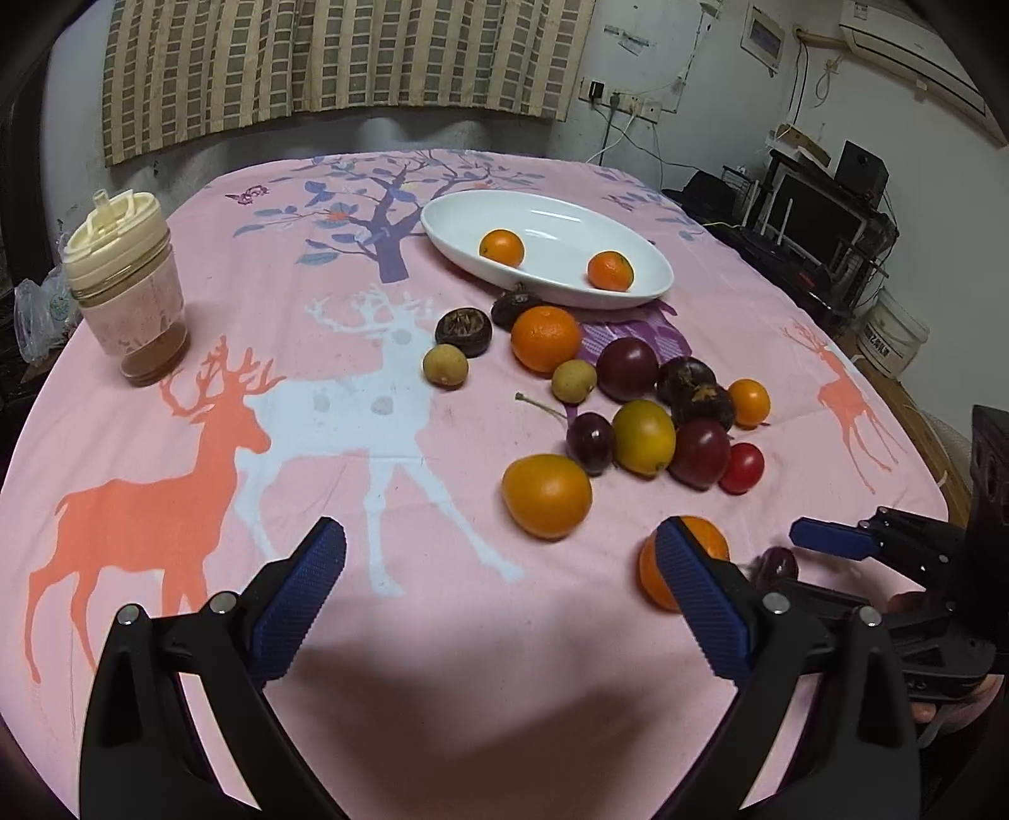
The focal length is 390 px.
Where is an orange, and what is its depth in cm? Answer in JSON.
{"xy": [544, 334], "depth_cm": 23.4}
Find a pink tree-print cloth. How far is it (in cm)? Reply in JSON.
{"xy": [474, 670], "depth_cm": 12.8}
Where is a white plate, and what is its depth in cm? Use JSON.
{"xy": [562, 234], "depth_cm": 41.6}
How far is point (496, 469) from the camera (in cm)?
19.7
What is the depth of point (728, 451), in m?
0.193
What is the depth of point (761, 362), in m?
0.318
